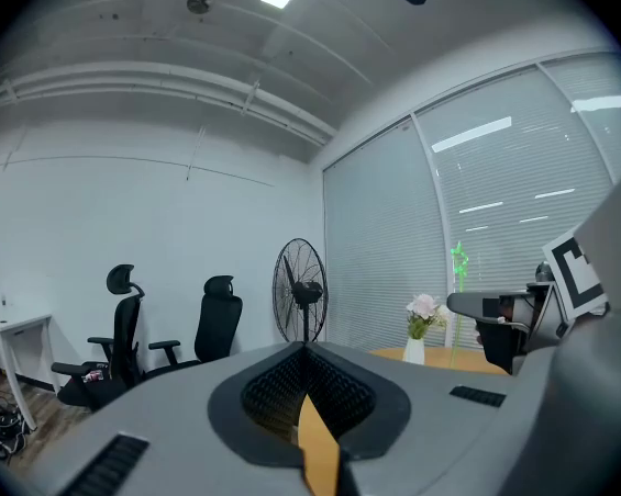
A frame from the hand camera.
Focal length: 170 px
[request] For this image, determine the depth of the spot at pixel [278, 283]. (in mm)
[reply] 1415 millimeters
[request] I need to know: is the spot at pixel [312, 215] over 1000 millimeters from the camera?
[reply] Yes
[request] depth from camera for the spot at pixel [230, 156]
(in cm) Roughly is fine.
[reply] 153 centimeters
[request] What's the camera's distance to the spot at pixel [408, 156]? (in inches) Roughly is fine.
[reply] 42 inches
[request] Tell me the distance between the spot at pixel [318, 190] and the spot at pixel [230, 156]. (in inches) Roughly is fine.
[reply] 41 inches
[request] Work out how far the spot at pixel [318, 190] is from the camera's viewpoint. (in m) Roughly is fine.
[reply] 1.89 meters
